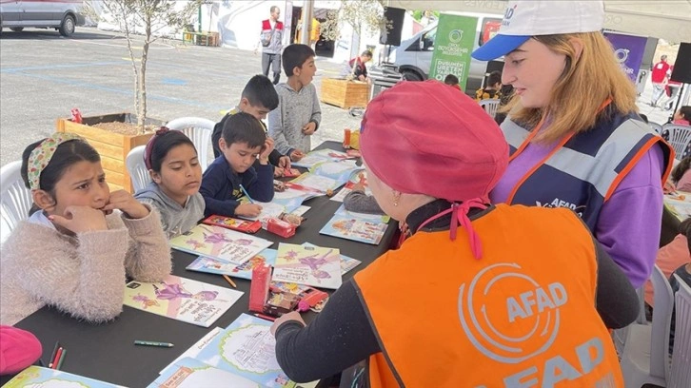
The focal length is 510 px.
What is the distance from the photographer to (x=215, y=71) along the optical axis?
12492 millimetres

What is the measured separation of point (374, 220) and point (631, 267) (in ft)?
4.33

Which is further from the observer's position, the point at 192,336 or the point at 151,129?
the point at 151,129

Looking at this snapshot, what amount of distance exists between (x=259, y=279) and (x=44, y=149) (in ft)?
2.50

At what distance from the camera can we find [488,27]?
435 inches

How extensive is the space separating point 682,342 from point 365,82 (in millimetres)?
8862

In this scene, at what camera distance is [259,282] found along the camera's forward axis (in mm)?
1544

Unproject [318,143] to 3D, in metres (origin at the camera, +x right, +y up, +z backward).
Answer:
(-0.35, 0.66, -6.60)

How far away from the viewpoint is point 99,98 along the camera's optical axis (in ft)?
25.3

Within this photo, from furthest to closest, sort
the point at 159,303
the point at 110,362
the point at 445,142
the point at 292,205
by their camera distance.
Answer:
the point at 292,205
the point at 159,303
the point at 110,362
the point at 445,142

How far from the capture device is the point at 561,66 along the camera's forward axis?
1.34 meters

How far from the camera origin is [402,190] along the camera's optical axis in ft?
3.10

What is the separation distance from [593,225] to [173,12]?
4.18 metres

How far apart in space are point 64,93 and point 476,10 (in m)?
6.10

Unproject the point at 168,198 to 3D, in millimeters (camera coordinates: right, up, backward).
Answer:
(-708, -17, -2053)

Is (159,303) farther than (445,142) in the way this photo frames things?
Yes

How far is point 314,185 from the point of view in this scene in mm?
2904

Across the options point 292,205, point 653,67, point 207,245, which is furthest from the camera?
point 653,67

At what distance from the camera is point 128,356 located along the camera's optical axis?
50.9 inches

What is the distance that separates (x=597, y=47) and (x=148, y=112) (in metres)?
6.61

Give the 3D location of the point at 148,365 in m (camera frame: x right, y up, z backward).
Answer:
(-0.49, -0.43, -1.27)

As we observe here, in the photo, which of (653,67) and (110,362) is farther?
(653,67)

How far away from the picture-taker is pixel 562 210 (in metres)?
1.05
